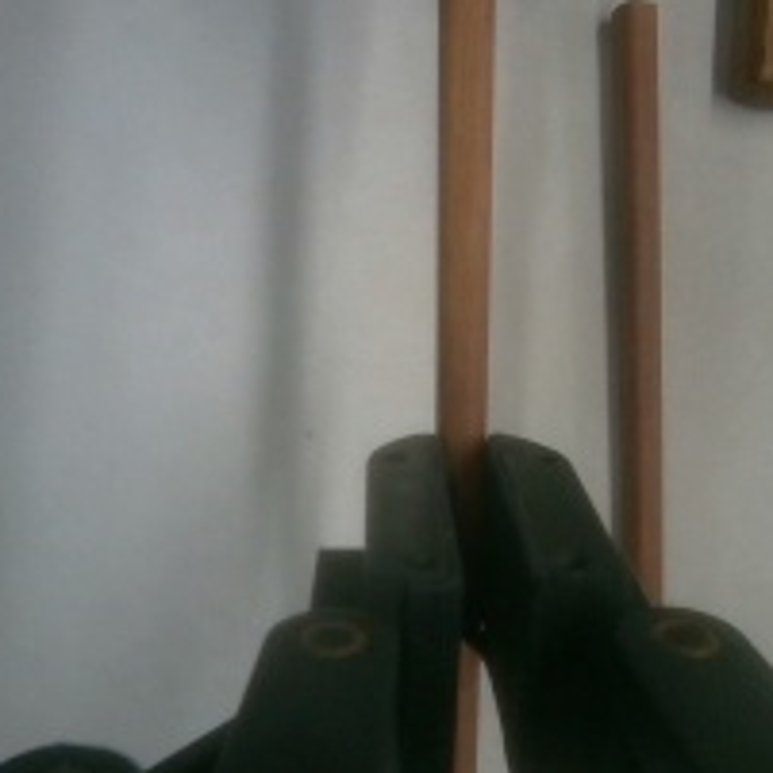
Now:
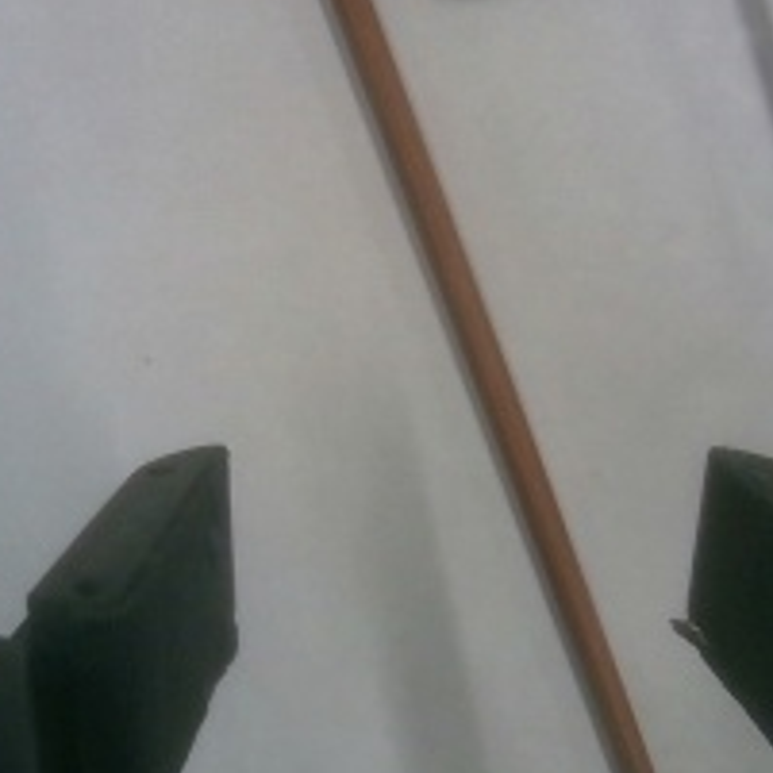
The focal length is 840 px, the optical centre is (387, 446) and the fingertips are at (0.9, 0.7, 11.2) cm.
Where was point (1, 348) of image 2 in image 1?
[163, 377]
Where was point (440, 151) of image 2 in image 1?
[667, 288]
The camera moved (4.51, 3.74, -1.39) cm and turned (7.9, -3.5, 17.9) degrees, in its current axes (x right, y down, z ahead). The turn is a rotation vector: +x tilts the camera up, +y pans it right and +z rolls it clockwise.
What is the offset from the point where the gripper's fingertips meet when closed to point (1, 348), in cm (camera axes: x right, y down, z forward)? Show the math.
Match in image 1: (163, 377)
Lens distortion: small
Without the rotation = (163, 377) rotated by (-7.9, 3.5, -17.9) degrees = (223, 555)
Disparity in x = 223 − 1 = 222 px
Pixels from centre = 223 − 387 = -164 px
Depth = (focal length × move right − pixels from centre × move ahead) ÷ disparity = (840 × 4.51 − (-164) × (-1.39)) ÷ 222 = (3788.4 − 227.96) ÷ 222 = 3560.44 ÷ 222 = 16.0 cm
Right of the camera = (x − centre x) × depth ÷ focal length = (1 − 387) × 16.0 ÷ 840 = -7.4 cm
Down from the camera = (y − centre y) × depth ÷ focal length = (348 − 446) × 16.0 ÷ 840 = -1.9 cm
From the fingertips = (right, down, depth) − fingertips = (-7.4, -1.9, 16.0) − (0.9, 0.7, 11.2) = (-8.3, -2.6, 4.8) cm
Between the fingers? no
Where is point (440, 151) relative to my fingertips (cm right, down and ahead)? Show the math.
Match in image 1: (667, 288)
Lens distortion: small
Without the rotation = (667, 288) rotated by (-7.9, 3.5, -17.9) degrees = (673, 316)
Disparity in x = 673 − 440 = 233 px
Pixels from centre = 673 − 387 = 286 px
Depth = (focal length × move right − pixels from centre × move ahead) ÷ disparity = (840 × 4.51 − 286 × (-1.39)) ÷ 233 = (3788.4 − (-397.54)) ÷ 233 = 4185.94 ÷ 233 = 18.0 cm
Right of the camera = (x − centre x) × depth ÷ focal length = (440 − 387) × 18.0 ÷ 840 = 1.1 cm
Down from the camera = (y − centre y) × depth ÷ focal length = (151 − 446) × 18.0 ÷ 840 = -6.3 cm
From the fingertips = (right, down, depth) − fingertips = (1.1, -6.3, 18.0) − (0.9, 0.7, 11.2) = (0.2, -7.0, 6.8) cm
Between the fingers? no
